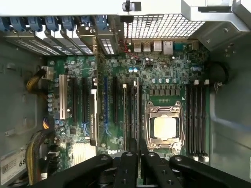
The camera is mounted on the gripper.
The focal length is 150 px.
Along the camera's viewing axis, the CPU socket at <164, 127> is 0.301 metres out.
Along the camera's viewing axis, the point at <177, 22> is 0.203 metres out.
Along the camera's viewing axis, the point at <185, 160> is 0.099 metres out.
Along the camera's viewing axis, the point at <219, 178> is 0.079 metres out.
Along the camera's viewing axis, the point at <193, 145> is 0.305 metres out.
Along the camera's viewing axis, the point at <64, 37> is 0.207 metres out.
